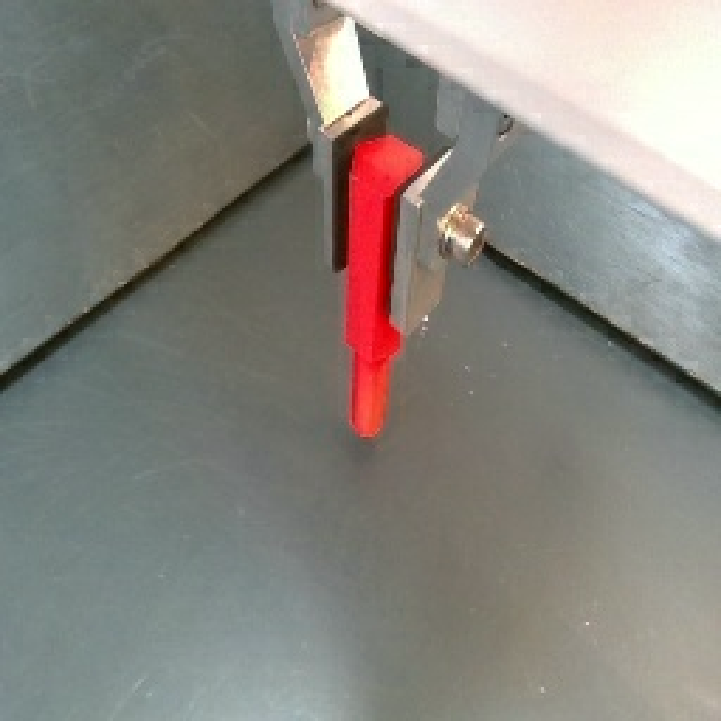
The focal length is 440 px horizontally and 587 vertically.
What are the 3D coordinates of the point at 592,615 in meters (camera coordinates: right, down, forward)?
(0.095, 0.074, 0.172)

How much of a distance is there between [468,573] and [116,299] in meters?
0.221

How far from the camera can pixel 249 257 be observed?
0.274 metres

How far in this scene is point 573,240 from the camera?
247 millimetres

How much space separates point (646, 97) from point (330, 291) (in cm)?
20.3

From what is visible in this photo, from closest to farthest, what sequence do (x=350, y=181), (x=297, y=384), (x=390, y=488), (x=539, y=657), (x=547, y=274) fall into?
1. (x=350, y=181)
2. (x=539, y=657)
3. (x=390, y=488)
4. (x=297, y=384)
5. (x=547, y=274)

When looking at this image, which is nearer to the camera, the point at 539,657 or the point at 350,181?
the point at 350,181

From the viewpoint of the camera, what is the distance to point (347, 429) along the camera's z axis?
0.700ft

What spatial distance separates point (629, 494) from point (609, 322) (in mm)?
73

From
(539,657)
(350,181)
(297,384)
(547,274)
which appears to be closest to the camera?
(350,181)

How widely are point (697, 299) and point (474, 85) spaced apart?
0.206m

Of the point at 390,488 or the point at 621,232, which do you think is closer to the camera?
the point at 390,488

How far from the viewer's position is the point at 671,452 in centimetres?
20.7

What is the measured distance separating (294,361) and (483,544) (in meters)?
0.114

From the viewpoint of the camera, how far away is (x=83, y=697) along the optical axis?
0.158 metres

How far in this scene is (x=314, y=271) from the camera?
267 mm

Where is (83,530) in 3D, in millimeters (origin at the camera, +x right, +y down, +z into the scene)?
(-116, 54, 189)

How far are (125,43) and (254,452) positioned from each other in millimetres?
195

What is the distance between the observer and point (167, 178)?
0.267 metres

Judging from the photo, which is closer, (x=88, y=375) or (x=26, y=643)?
(x=26, y=643)

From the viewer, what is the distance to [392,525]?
19.0cm

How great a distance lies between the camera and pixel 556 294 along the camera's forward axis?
0.843ft

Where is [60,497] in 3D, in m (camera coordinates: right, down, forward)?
(-0.131, 0.045, 0.196)
